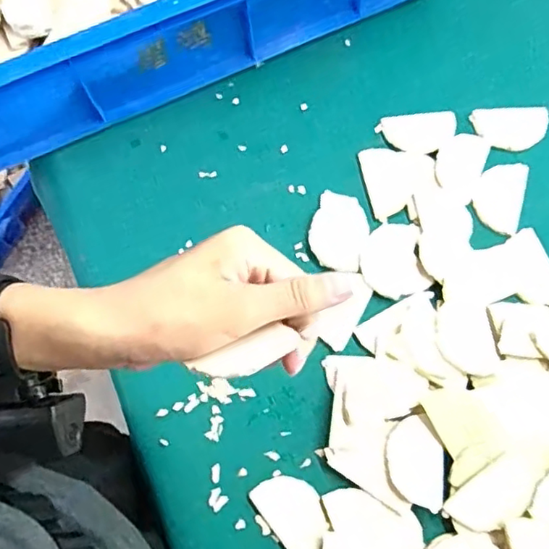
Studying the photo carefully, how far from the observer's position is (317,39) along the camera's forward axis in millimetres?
598

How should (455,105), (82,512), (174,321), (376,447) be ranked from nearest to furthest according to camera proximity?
(174,321), (82,512), (376,447), (455,105)

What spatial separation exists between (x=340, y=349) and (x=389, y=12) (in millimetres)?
356

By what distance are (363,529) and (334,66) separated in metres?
0.434

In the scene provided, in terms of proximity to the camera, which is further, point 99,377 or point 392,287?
point 99,377

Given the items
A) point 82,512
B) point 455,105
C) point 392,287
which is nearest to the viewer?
point 82,512

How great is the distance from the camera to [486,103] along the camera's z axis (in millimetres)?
562

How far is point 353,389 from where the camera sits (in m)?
0.475

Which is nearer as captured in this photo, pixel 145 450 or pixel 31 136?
pixel 145 450

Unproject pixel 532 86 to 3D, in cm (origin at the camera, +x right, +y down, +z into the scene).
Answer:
(25.4, -18.5, 56.9)

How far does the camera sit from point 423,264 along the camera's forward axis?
1.672 feet

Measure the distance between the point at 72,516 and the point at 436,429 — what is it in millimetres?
274

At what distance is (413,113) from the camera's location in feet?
1.859

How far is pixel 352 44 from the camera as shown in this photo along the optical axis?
23.65 inches

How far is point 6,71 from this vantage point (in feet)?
1.533

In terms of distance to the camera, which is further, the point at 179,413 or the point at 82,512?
the point at 179,413

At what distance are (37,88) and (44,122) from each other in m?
0.053

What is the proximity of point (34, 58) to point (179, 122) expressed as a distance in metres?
0.151

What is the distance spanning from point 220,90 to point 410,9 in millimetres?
213

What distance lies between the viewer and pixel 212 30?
551 millimetres

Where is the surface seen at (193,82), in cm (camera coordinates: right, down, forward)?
(-8.2, -19.5, 58.6)

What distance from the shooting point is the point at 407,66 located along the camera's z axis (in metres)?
0.581

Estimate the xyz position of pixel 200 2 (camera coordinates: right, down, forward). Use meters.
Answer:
(-0.062, -0.227, 0.484)
